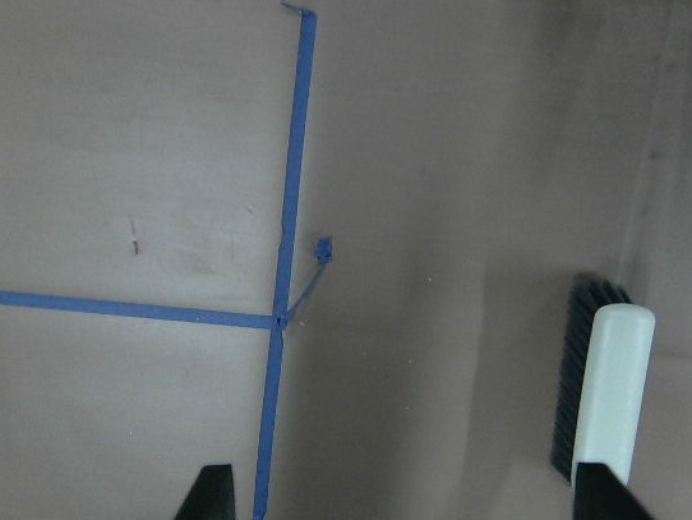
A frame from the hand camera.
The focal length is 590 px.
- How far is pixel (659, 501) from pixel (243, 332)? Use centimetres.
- 29.0 cm
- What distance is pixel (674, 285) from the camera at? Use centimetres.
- 36.0 cm
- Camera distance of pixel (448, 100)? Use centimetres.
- 34.4 cm
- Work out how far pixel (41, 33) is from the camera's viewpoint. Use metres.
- 0.336 m
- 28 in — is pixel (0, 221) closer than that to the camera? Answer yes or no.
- Yes
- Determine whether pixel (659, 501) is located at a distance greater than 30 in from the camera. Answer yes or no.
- No
